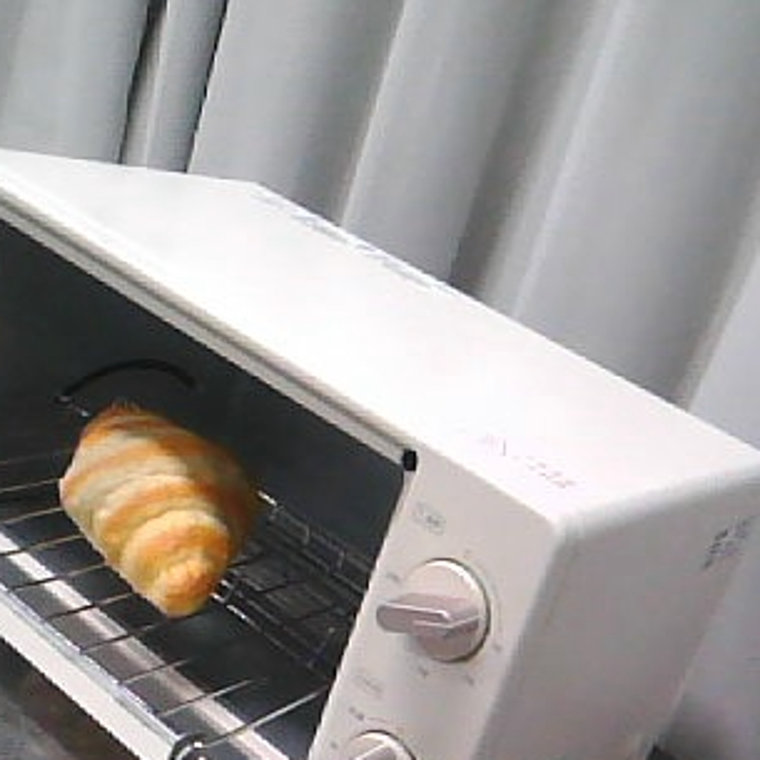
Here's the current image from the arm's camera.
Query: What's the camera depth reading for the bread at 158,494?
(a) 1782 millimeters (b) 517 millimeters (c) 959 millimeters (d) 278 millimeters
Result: b
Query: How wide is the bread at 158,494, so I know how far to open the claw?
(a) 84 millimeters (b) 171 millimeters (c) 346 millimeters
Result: a
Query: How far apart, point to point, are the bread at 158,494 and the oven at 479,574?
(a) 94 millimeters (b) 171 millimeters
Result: b
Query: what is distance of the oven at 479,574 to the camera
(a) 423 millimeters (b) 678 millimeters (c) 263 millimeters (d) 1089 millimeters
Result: a
